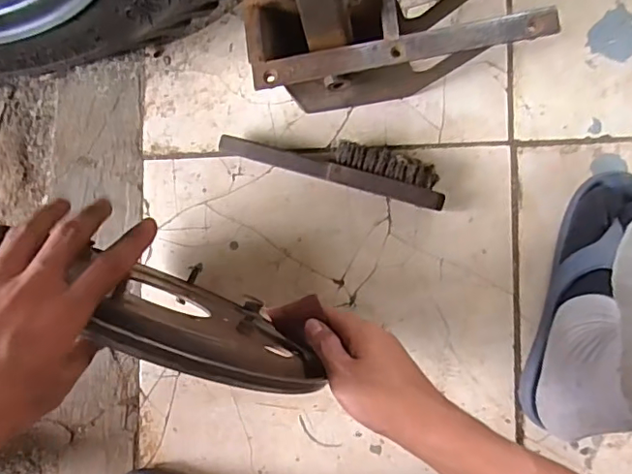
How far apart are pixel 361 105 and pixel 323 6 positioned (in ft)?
0.565

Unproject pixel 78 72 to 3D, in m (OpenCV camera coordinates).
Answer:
(-0.289, -0.199, 0.656)

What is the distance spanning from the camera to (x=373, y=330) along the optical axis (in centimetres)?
39.8

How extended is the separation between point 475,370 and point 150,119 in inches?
17.89

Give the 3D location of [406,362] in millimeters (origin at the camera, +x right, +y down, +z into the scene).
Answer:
(63, 88, 390)

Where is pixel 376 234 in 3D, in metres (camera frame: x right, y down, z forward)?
(0.063, -0.002, 0.605)

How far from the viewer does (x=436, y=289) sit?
592 mm

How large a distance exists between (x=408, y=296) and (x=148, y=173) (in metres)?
0.324

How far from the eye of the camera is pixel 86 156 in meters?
0.640

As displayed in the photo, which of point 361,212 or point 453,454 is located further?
point 361,212

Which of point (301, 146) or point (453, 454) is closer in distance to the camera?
point (453, 454)

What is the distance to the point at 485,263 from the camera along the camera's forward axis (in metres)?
0.593

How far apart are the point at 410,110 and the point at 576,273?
23.4 cm

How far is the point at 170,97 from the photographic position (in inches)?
25.06

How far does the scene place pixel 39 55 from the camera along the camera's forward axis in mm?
564

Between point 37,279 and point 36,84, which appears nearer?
point 37,279

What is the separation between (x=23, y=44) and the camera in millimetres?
551

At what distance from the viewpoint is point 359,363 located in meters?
0.379

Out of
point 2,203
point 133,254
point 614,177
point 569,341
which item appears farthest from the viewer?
point 2,203

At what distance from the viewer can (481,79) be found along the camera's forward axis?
618 mm

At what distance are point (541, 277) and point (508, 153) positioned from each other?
132mm

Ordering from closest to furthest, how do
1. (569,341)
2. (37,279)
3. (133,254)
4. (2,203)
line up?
1. (37,279)
2. (133,254)
3. (569,341)
4. (2,203)

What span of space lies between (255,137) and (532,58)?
29.9 centimetres
